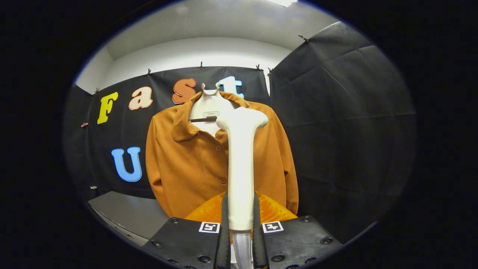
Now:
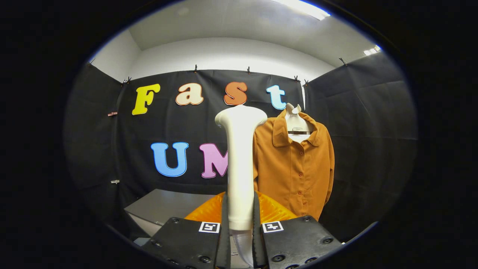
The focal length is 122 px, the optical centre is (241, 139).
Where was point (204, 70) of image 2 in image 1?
[156, 72]
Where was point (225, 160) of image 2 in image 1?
hidden
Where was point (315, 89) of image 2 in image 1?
[279, 74]
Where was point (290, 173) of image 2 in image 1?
[200, 177]
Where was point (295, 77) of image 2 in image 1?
[257, 67]
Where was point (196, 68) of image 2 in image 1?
[149, 71]
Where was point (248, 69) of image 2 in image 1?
[200, 64]
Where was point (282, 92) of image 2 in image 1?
[239, 83]
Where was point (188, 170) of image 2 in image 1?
[143, 174]
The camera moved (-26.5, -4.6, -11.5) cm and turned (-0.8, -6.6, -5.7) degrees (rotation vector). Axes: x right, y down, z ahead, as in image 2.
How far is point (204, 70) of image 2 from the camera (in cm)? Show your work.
Match in image 1: (156, 72)
Lens distortion: too large to triangulate
Estimated depth ≈ 91.8 cm
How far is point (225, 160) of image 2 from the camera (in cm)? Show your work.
Match in image 1: hidden, so can't triangulate
Estimated depth ≈ 92.4 cm
